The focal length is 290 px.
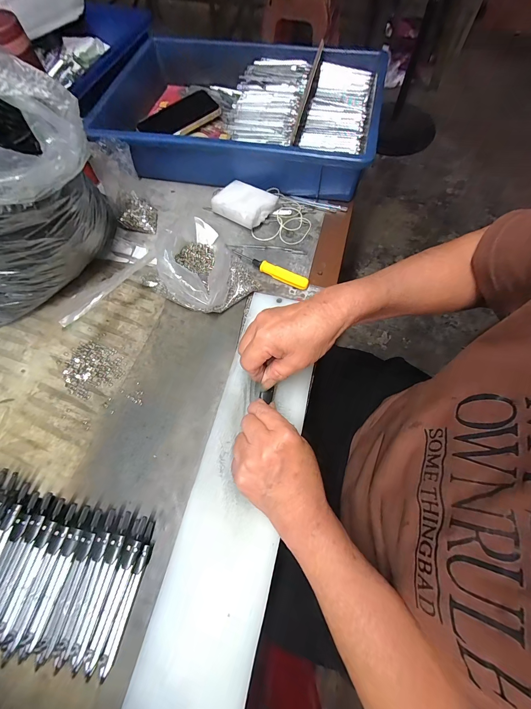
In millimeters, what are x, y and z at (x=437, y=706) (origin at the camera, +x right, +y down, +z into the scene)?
(110, 224, 185)

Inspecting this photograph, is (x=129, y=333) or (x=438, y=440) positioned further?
(x=129, y=333)

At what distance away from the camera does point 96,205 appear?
35.2cm

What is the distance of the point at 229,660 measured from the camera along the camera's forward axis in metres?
0.23

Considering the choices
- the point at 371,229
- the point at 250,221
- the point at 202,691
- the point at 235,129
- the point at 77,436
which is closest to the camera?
the point at 202,691

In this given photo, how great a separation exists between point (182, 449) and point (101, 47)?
76.9 cm

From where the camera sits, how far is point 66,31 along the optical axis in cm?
56.1

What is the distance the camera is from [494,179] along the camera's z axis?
1255 millimetres

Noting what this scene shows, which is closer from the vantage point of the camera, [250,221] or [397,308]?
[397,308]

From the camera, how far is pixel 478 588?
0.17 m

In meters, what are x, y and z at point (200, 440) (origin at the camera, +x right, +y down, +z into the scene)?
(-0.072, 0.094, 0.318)

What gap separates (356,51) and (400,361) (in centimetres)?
51.2

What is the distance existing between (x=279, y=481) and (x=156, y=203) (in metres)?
0.45

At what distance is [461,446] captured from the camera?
21.3 centimetres

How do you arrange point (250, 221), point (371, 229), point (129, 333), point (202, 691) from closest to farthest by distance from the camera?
1. point (202, 691)
2. point (129, 333)
3. point (250, 221)
4. point (371, 229)

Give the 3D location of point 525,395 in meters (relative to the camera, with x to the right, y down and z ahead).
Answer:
(0.167, 0.026, 0.186)

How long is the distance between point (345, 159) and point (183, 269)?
25.4 centimetres

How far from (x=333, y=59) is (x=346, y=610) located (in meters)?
0.73

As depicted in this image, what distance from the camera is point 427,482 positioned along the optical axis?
0.23 meters

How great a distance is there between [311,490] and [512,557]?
0.434 ft

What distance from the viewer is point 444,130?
1.33 meters

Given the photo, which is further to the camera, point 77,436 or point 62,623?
point 77,436

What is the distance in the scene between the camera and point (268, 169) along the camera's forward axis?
420 millimetres
